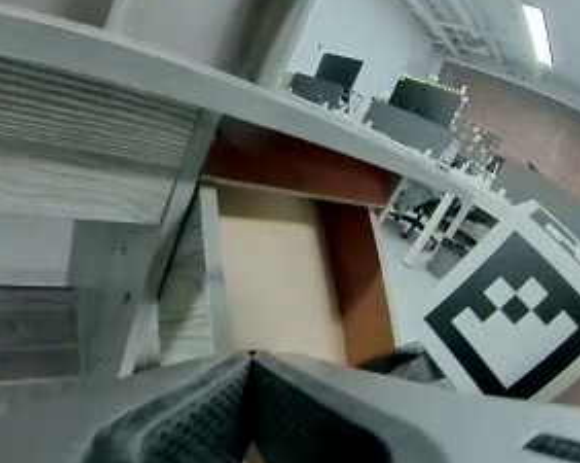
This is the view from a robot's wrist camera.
The photo places the surface at <439, 134> at a depth of 7 feet.
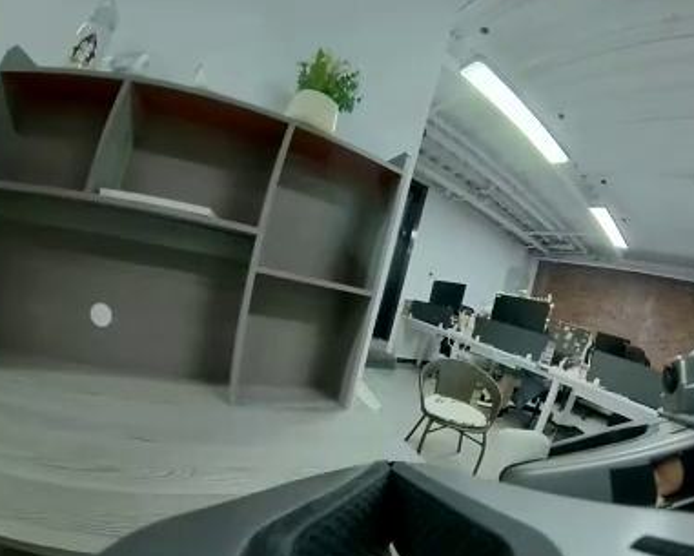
The photo places the surface at <565, 345> at a depth of 6 feet.
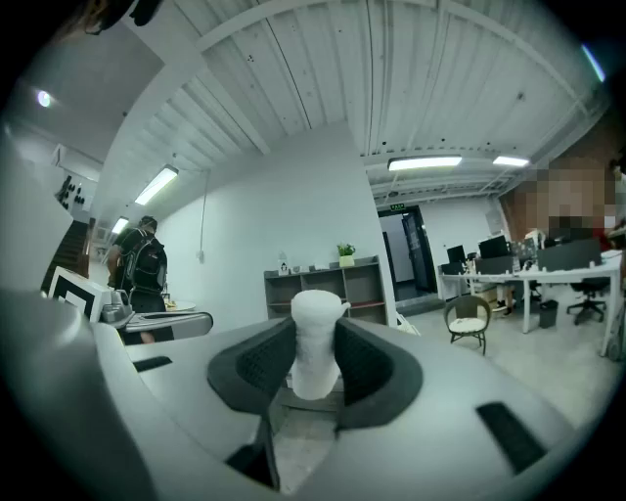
The photo places the surface at <244, 204> at a depth of 5 feet.
